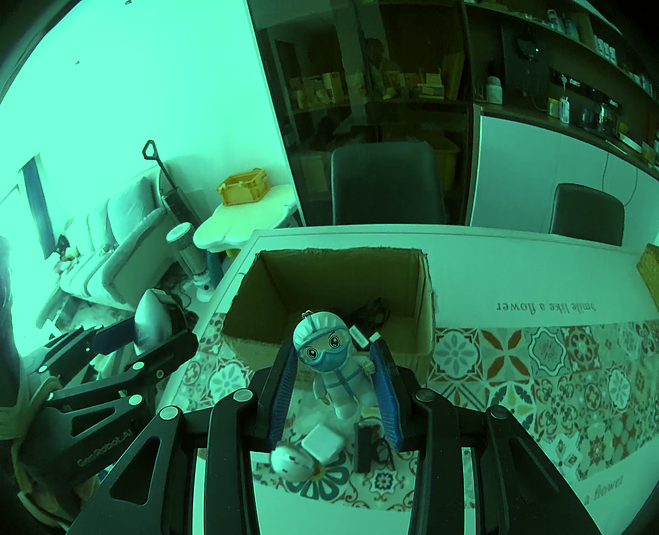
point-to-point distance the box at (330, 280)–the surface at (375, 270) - 0.070 m
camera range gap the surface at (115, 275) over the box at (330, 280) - 0.827 m
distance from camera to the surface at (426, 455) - 0.050 m
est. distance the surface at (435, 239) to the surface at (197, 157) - 1.704 m
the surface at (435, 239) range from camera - 0.545 m
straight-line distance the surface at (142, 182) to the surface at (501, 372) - 2.312 m
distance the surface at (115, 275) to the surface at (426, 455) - 1.847 m
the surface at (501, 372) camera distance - 0.310 m
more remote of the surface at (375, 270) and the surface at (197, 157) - the surface at (197, 157)
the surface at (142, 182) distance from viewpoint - 1.464 m
